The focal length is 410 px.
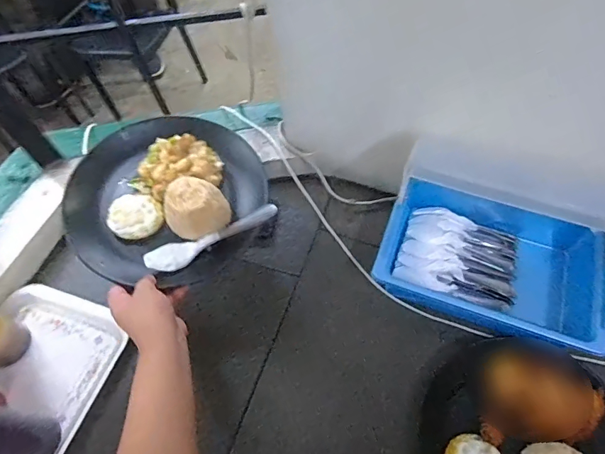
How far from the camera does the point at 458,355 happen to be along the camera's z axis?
0.545 meters

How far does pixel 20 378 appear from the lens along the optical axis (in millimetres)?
595

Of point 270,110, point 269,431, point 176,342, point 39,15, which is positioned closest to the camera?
point 176,342

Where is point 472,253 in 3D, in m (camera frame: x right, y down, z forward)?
(0.269, 0.042, 0.628)

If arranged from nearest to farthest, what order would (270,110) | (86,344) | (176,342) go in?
(176,342) → (86,344) → (270,110)

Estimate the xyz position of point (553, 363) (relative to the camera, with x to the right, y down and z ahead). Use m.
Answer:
(0.336, 0.183, 0.522)

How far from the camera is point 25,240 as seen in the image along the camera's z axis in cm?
67.5

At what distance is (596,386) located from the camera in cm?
51.6

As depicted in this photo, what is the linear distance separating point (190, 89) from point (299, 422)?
7.346 ft

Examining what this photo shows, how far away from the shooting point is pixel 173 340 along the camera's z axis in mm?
473

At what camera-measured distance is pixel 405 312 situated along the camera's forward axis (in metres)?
0.600

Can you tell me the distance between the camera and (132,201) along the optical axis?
0.596m

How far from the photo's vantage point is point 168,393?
0.441 metres

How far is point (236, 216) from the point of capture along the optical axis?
0.610 meters

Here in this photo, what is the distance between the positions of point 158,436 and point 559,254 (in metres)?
0.605

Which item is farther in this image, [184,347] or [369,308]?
[369,308]

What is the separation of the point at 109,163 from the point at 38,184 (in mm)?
199

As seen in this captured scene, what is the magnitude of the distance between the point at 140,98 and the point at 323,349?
209.1 centimetres

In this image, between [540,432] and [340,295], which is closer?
[540,432]

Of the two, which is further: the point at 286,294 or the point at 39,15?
the point at 39,15

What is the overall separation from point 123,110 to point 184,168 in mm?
1883

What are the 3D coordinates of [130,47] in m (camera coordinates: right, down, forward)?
(-0.825, -0.863, 2.021)

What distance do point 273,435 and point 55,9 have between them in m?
2.497
